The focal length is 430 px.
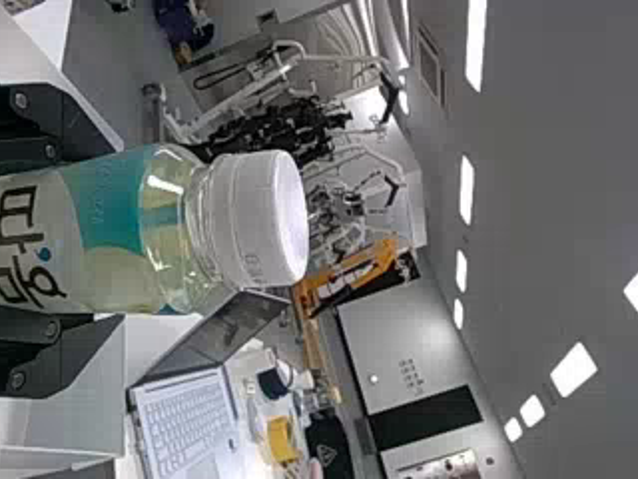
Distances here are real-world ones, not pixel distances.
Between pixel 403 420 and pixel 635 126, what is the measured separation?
6.300 m

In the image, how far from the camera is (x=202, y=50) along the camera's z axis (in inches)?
181.97

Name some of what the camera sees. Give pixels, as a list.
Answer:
- bottle [112,234]

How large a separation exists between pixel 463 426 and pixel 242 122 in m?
6.648

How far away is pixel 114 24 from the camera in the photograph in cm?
317.8

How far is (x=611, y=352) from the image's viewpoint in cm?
342.6

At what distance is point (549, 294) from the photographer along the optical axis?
414.8 centimetres

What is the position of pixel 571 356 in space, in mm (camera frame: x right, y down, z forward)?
(2303, 1070, 4042)

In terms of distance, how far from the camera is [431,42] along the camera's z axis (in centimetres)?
479.6

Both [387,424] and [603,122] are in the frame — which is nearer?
[603,122]

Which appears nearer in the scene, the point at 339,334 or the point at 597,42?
the point at 597,42

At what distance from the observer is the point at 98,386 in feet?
1.110

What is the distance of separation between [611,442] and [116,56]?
511.0 cm

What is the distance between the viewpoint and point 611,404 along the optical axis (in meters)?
3.662

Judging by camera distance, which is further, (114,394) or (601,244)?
(601,244)

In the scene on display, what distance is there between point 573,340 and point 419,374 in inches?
158.99

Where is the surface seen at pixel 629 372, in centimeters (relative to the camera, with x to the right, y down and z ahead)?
(228.0, 97.9, 326.7)

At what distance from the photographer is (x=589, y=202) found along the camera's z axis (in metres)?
3.101
